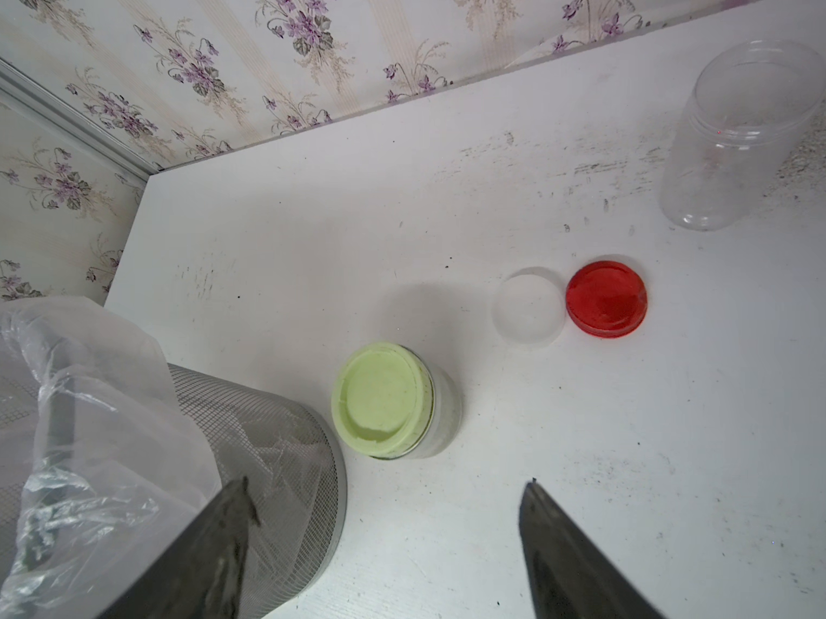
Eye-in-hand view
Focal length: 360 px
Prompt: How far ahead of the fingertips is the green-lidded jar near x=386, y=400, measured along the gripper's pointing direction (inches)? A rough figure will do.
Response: Something like 6in.

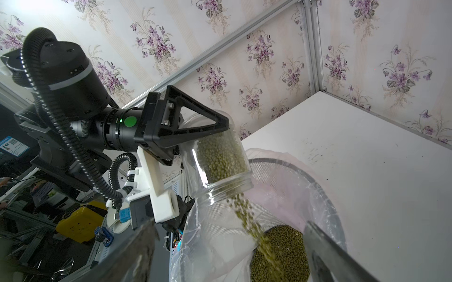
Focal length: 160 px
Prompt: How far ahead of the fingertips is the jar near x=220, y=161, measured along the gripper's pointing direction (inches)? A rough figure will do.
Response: Something like 4in.

